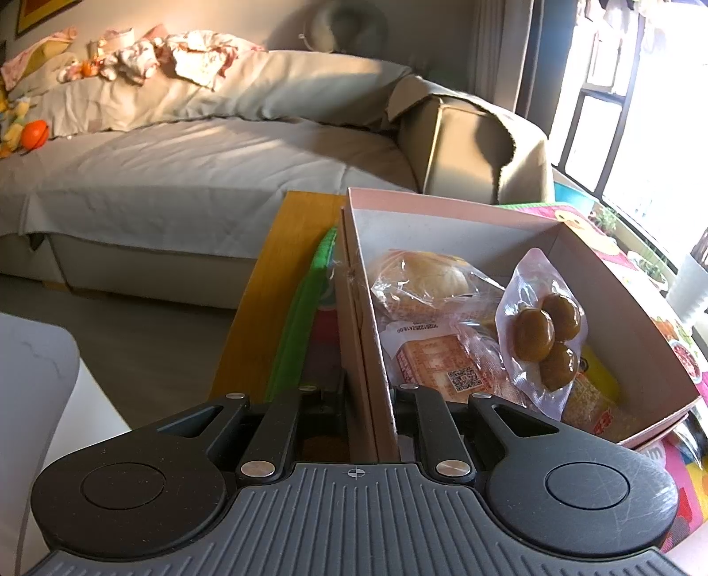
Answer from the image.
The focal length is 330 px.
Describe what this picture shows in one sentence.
A black two-fingered gripper is at the edge of an open box of packaged food items, with a covered sofa and a bright window behind it.

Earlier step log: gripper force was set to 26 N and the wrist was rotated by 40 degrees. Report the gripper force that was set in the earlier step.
26 N

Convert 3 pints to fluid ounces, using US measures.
Three US pints equal 48 US fluid ounces.

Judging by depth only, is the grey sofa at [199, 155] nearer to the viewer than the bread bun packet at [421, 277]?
No

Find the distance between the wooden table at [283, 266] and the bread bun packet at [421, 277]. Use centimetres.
13.2 centimetres

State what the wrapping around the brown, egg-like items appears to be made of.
It appears to be made of clear plastic.

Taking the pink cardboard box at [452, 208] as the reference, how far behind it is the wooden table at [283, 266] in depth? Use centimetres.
4.7 centimetres

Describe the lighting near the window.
Very bright and overexposed

